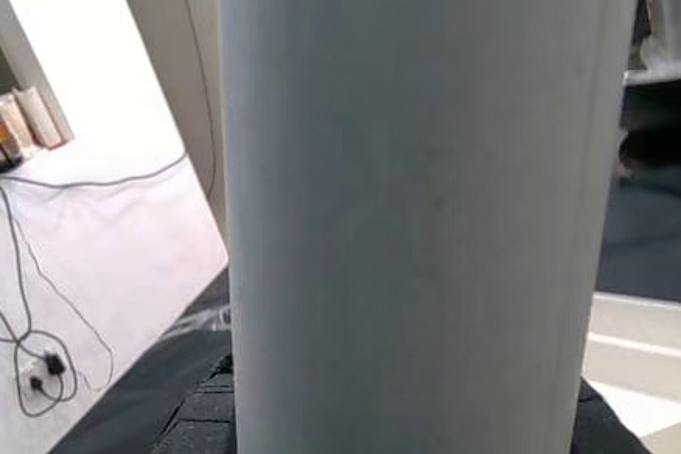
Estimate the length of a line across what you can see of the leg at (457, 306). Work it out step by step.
Actual span ≈ 3.5 cm
Edges: (232, 306), (590, 306)
Span in the image = 590 - 232 = 358 px
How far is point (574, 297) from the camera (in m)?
0.059
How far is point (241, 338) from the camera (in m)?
0.063
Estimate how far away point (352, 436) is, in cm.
5.6
